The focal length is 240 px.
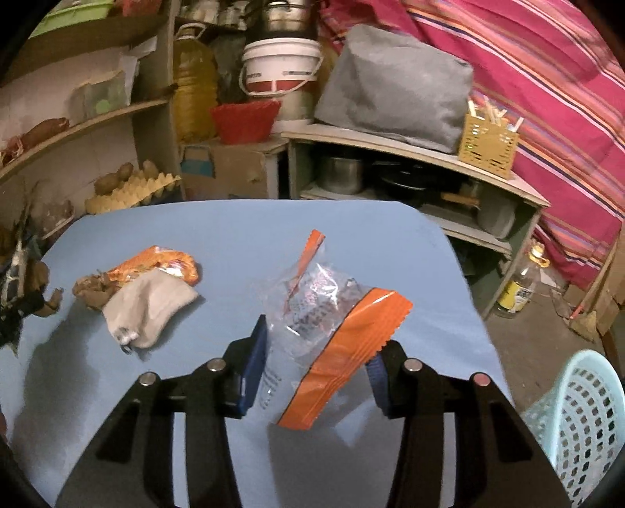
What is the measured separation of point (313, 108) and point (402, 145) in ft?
1.388

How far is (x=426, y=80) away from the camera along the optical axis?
1.504 ft

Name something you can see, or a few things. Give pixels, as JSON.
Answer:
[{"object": "brown crumpled scrap", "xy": [92, 291]}, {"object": "pale turquoise perforated plastic basket", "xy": [586, 422]}]

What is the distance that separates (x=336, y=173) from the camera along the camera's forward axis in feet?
2.385

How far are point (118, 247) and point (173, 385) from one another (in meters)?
0.324

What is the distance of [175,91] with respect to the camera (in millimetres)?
492

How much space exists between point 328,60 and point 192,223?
0.848m

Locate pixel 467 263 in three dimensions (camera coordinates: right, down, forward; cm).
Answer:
(62.7, 3.0, 83.8)

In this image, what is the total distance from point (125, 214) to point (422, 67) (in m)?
0.776

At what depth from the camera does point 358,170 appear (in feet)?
2.345

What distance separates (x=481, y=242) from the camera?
59.1 centimetres

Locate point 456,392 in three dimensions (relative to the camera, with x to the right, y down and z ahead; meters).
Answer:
(0.049, 0.046, 0.062)

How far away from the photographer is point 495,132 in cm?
41.3

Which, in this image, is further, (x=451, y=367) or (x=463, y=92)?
(x=463, y=92)

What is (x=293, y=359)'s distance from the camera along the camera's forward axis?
0.093 m

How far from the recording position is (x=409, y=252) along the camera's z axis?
0.279 meters

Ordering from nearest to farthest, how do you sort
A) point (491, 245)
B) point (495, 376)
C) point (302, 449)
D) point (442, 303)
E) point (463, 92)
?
point (302, 449) < point (495, 376) < point (442, 303) < point (463, 92) < point (491, 245)

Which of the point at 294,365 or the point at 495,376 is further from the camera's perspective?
the point at 495,376
